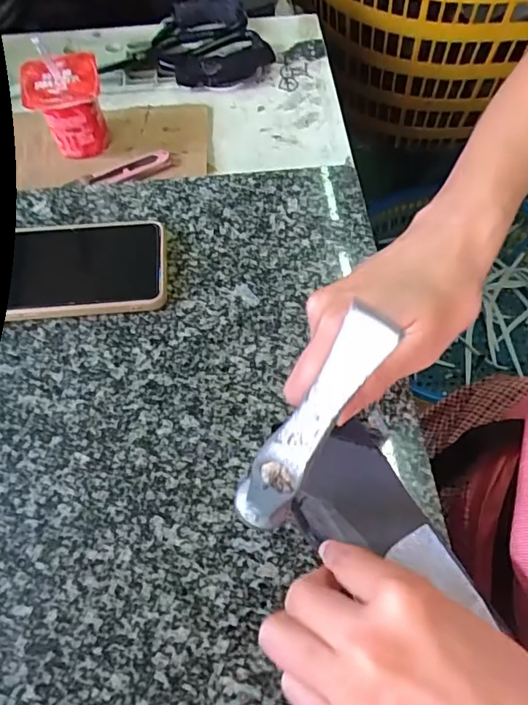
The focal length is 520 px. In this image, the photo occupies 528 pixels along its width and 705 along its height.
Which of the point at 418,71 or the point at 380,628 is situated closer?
the point at 380,628

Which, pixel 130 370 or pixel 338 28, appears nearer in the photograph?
pixel 130 370

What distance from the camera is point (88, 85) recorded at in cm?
42.9

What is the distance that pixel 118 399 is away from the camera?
0.35m

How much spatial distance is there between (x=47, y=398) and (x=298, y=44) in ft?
1.47

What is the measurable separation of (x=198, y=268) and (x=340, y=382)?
0.22 meters

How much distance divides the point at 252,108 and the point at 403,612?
0.46m

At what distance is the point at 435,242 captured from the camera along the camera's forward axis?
273 mm

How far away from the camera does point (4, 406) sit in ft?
1.14

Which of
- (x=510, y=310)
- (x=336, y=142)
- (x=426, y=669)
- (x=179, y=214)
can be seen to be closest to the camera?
(x=426, y=669)

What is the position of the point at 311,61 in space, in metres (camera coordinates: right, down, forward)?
(0.049, -0.299, 0.538)

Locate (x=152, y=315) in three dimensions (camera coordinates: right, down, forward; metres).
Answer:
(-0.081, -0.027, 0.379)

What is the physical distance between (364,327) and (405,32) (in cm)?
64.7

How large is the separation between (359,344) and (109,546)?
0.20m

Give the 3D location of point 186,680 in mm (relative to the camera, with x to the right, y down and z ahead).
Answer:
(-41, 173, 276)

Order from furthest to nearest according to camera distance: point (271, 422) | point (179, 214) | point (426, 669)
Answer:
1. point (179, 214)
2. point (271, 422)
3. point (426, 669)

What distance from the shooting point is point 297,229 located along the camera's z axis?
0.42 m

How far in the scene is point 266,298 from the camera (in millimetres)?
386

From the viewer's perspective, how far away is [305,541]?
30.7cm

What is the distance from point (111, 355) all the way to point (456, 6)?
581 mm

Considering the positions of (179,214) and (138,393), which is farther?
(179,214)

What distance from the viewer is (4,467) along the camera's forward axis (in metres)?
0.33

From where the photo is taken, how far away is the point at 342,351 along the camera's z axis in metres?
0.20
